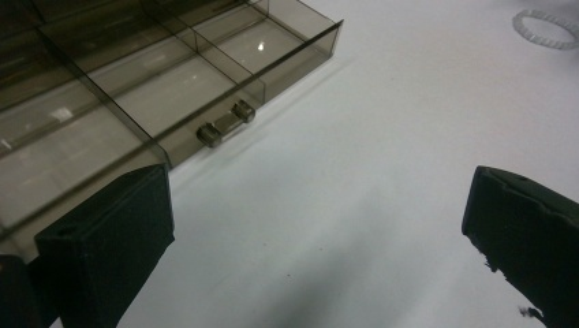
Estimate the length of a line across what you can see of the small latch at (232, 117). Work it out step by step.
True size ≈ 3.4 cm
Edge pixels: (202, 141), (250, 105)
Apparent size = √((250 − 202)² + (141 − 105)²) = 60 px
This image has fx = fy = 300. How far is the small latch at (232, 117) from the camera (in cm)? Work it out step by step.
Depth = focal length × true size / apparent size = 300 × 3.4 / 60 = 17.0 cm
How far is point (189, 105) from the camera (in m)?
0.19
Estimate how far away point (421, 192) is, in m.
0.17
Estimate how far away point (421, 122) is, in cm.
20.3
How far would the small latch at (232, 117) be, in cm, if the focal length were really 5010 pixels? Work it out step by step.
Depth = focal length × true size / apparent size = 5010 × 3.4 / 60 = 283.9 cm
